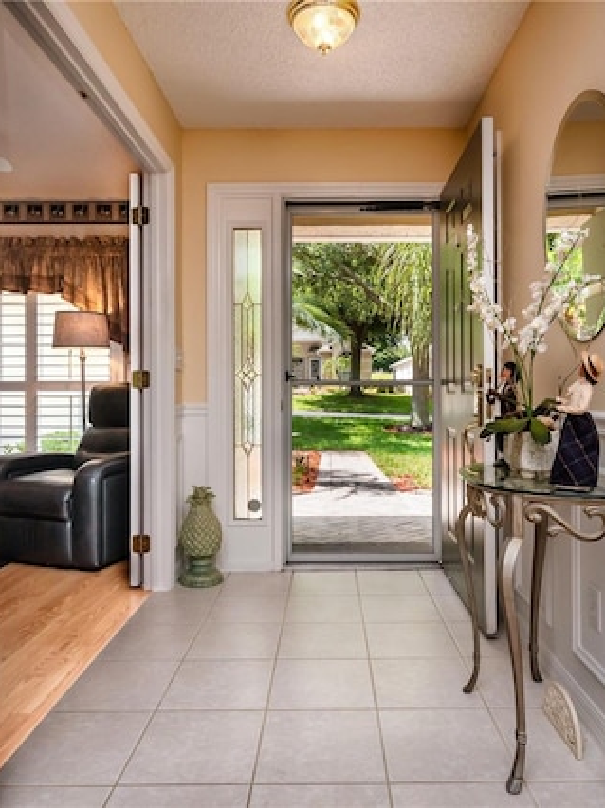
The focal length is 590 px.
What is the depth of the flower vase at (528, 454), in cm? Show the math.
Opposite edges: (503, 452), (555, 452)
Actual size ~ 14.5 cm
Apparent size = 555 - 503 = 52 px
Depth = focal length * actual size / apparent size = 590 * 14.5 / 52 = 164.5 cm
